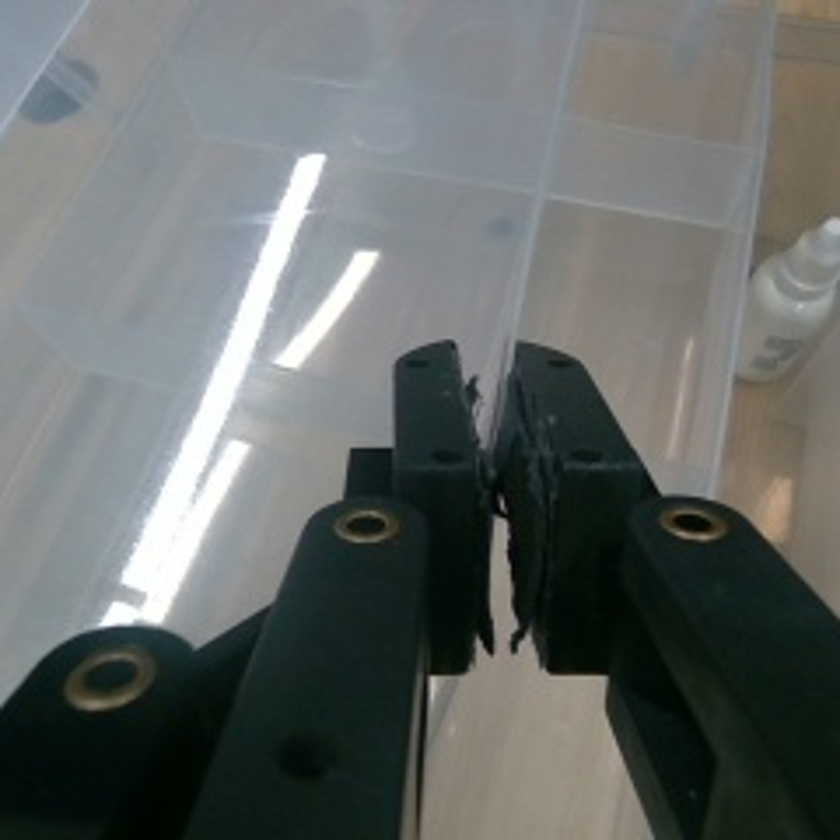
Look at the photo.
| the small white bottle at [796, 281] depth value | 26.3 centimeters |
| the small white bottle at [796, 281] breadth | 2.8 centimeters |
